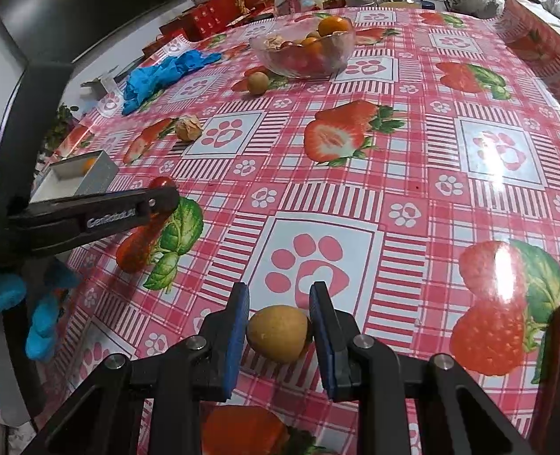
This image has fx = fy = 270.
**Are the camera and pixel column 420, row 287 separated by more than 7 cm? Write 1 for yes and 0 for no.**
1

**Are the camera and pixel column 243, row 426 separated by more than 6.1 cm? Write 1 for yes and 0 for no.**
1

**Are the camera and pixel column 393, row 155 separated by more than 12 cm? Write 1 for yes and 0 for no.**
1

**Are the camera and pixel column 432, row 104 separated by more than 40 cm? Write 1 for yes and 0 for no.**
0

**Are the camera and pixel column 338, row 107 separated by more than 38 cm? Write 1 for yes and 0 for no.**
0

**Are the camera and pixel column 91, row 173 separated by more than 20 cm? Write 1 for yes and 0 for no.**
1

